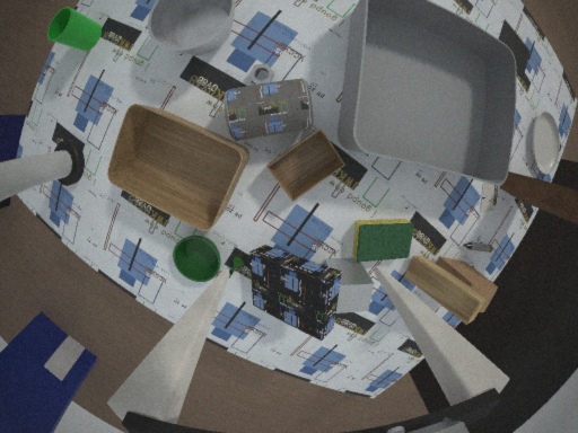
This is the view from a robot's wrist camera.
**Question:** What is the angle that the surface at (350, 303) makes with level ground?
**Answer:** about 0°

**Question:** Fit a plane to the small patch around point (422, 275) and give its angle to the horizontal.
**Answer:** about 69°

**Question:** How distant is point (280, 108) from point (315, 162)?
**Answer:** about 116 millimeters

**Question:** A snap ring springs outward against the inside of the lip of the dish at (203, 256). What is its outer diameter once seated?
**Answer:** about 77 millimeters

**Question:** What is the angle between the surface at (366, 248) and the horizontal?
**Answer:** about 0°

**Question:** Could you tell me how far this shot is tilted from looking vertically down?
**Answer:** about 17°

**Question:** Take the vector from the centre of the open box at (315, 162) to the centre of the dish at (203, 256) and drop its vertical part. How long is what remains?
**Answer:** about 233 millimeters

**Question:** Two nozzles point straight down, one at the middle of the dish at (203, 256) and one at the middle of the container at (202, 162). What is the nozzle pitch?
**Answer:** about 160 millimeters

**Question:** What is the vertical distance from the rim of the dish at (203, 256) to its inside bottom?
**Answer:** about 30 millimeters

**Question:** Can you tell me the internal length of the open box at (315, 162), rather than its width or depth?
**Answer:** about 88 millimeters

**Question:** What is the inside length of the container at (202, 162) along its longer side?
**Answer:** about 181 millimeters

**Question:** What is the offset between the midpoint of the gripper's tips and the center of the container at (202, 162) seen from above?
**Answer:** about 173 millimeters

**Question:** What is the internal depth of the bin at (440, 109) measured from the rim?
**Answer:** about 83 millimeters

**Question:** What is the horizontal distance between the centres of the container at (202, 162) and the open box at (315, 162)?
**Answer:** about 188 millimeters

